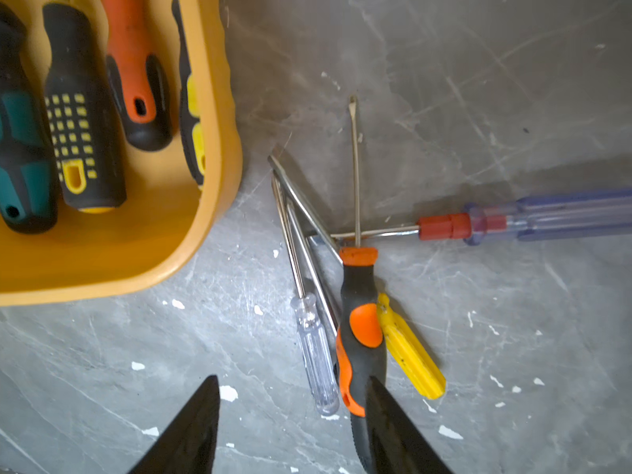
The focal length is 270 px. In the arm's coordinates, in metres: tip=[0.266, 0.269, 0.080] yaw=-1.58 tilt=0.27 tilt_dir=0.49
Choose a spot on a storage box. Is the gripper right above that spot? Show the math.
Storage box: pixel (106, 287)
Where the gripper would land: (298, 299)
Error right in the image: about -0.070 m
Error up in the image: about 0.029 m
Image right, in the arm's axes = (cos(yaw), sin(yaw)) = (cos(-1.58), sin(-1.58)) = (-0.009, -1.000)
Image up, in the arm's axes = (-sin(yaw), cos(yaw)) = (1.000, -0.009)
Move = error right * image right + error up * image up = -0.070 * (-0.009, -1.000) + 0.029 * (1.000, -0.009) = (0.030, 0.070) m
Target = tip + move = (0.266, 0.269) + (0.030, 0.070) = (0.296, 0.339) m
Distance to move = sqrt(0.030^2 + 0.070^2) = 0.076 m
Lined up (within 0.02 m)? 0.076 >= 0.02, so no
